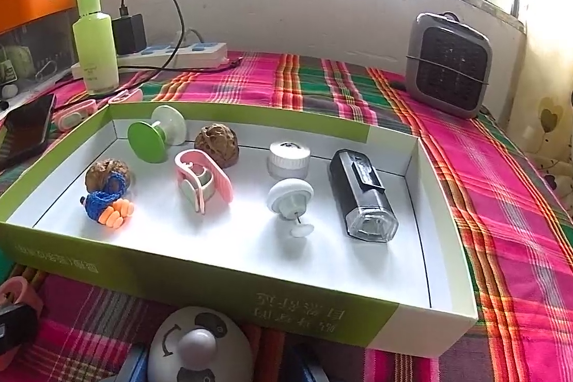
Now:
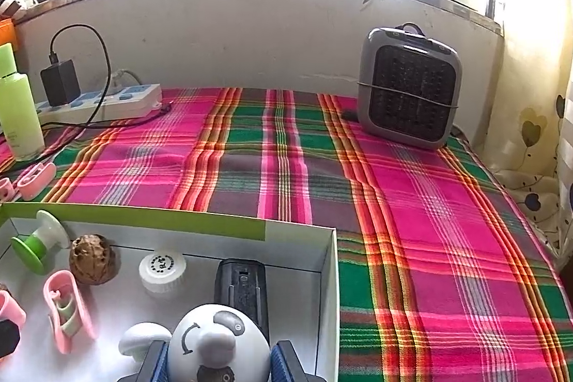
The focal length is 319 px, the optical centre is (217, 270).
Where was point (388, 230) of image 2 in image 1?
[445, 161]
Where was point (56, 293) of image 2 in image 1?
[189, 165]
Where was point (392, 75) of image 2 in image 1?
[436, 52]
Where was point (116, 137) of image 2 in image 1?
[196, 79]
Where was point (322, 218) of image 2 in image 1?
hidden
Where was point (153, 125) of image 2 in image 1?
[228, 73]
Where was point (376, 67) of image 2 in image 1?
[423, 44]
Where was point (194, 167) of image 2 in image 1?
[281, 102]
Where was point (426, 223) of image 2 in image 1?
[470, 164]
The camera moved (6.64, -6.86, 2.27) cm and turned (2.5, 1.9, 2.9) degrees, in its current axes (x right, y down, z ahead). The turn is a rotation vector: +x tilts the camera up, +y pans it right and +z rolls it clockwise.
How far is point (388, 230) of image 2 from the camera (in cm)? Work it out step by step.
In image 1: (445, 161)
Lens distortion: too large to triangulate
Depth ≈ 20.6 cm
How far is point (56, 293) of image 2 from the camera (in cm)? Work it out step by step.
In image 1: (189, 165)
Lens distortion: too large to triangulate
Depth ≈ 16.5 cm
